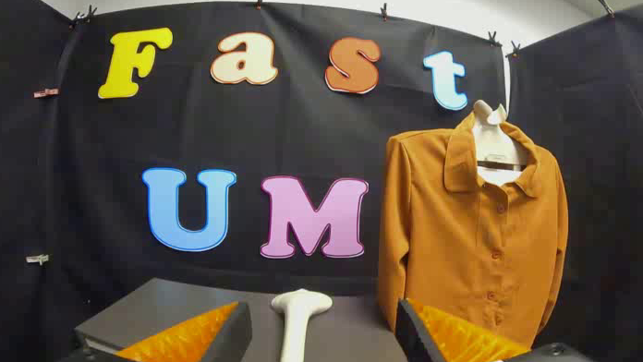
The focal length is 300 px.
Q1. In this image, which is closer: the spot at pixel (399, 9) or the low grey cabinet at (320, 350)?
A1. the low grey cabinet at (320, 350)

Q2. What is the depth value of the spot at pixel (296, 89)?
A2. 103.0 cm

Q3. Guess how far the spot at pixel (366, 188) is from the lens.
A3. 107.4 cm

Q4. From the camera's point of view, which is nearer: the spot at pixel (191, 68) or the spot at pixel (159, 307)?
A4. the spot at pixel (159, 307)

